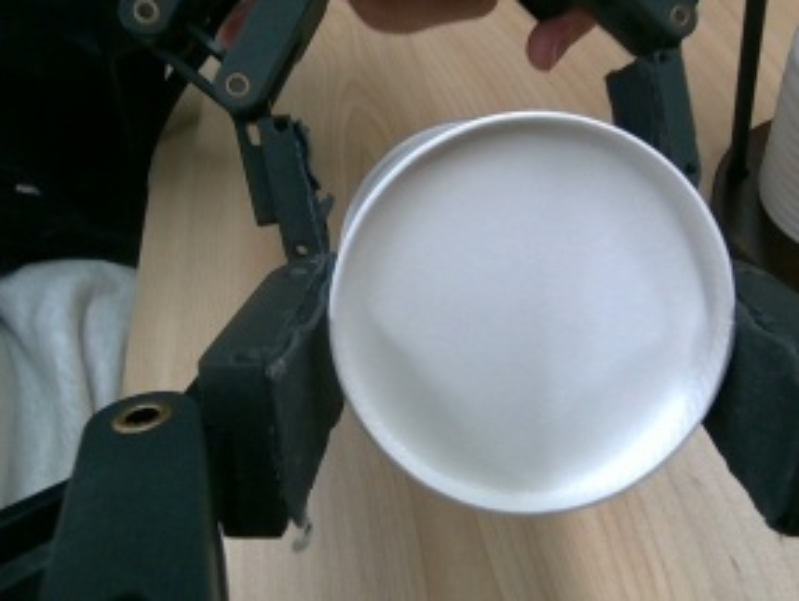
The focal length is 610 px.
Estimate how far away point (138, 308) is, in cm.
29.1
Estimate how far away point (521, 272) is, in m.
0.08
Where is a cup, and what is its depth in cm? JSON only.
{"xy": [532, 306], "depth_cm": 8.2}
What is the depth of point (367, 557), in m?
0.20
